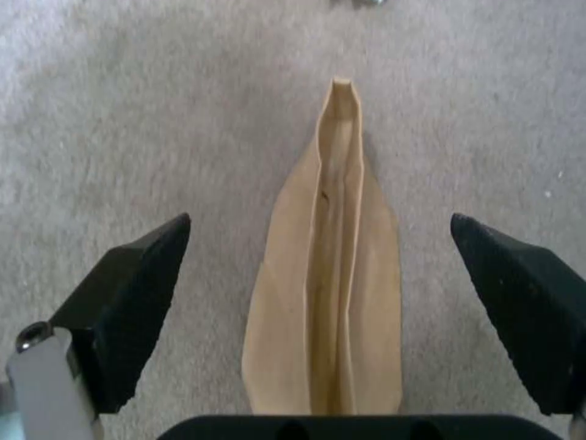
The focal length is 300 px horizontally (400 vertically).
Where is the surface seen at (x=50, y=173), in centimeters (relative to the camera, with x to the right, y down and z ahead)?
(-20.6, -2.8, 25.0)

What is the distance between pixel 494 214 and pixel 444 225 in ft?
0.130

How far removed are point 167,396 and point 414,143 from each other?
0.232m

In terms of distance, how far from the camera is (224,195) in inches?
9.38

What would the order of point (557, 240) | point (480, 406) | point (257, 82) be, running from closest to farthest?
1. point (480, 406)
2. point (557, 240)
3. point (257, 82)

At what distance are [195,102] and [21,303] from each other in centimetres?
17.5

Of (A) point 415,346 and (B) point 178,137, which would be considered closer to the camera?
(A) point 415,346

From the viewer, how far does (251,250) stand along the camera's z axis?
0.733ft

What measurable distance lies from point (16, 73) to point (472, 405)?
445 millimetres

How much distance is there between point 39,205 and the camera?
0.241 m

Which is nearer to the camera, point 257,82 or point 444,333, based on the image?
point 444,333

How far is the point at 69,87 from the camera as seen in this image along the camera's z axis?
0.282 meters

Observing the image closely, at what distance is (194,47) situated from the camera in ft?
0.954

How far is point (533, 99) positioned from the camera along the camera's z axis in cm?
25.3

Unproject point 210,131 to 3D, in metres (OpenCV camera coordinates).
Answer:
(-0.072, -0.057, 0.259)

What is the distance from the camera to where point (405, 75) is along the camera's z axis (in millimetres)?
267

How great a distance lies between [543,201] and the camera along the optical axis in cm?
22.4
